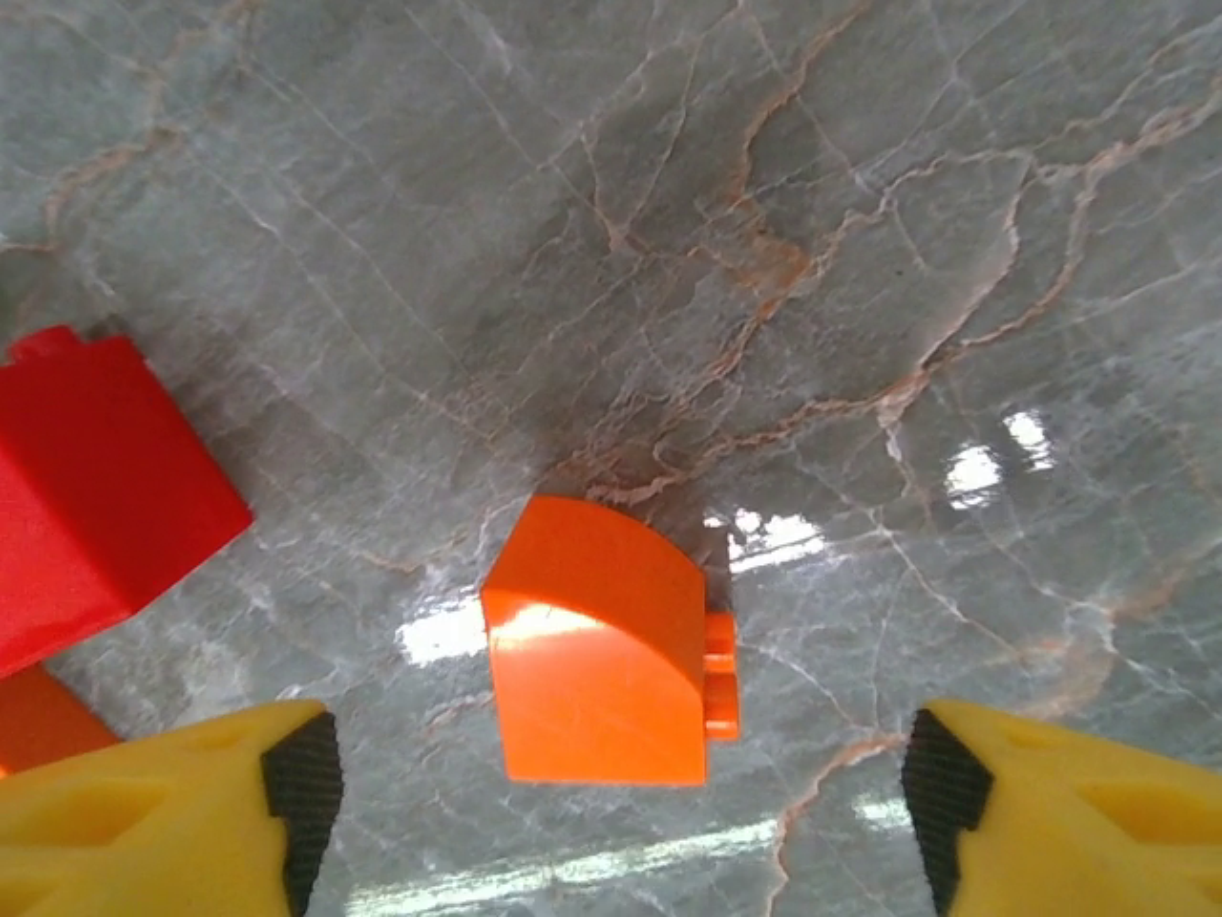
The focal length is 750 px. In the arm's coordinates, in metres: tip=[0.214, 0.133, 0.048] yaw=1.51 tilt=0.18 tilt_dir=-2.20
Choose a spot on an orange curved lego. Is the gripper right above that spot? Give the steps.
Orange curved lego: at (604, 640)
Going straight down, the gripper lands at: (629, 699)
Error right in the image: about -0.004 m
Error up in the image: about 0.009 m
Image right, in the arm's axes = (cos(yaw), sin(yaw)) = (cos(1.51), sin(1.51)) = (0.061, 0.998)
Image up, in the arm's axes = (-sin(yaw), cos(yaw)) = (-0.998, 0.061)
Move = error right * image right + error up * image up = -0.004 * (0.061, 0.998) + 0.009 * (-0.998, 0.061) = (-0.009, -0.003) m
Goal = tip + move = (0.214, 0.133) + (-0.009, -0.003) = (0.205, 0.130) m
Distance to move = sqrt((-0.009)^2 + (-0.003)^2) = 0.009 m
Lined up (within 0.02 m)? 0.009 < 0.02, so yes
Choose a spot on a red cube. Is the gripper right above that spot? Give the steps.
Red cube: at (86, 488)
Going straight down, the gripper lands at: (629, 699)
Error right in the image: about -0.079 m
Error up in the image: about 0.024 m
Image right, in the arm's axes = (cos(yaw), sin(yaw)) = (cos(1.51), sin(1.51)) = (0.061, 0.998)
Image up, in the arm's axes = (-sin(yaw), cos(yaw)) = (-0.998, 0.061)
Move = error right * image right + error up * image up = -0.079 * (0.061, 0.998) + 0.024 * (-0.998, 0.061) = (-0.029, -0.077) m
Goal = tip + move = (0.214, 0.133) + (-0.029, -0.077) = (0.185, 0.056) m
Distance to move = sqrt((-0.029)^2 + (-0.077)^2) = 0.082 m
Lined up (within 0.02 m)? 0.082 >= 0.02, so no
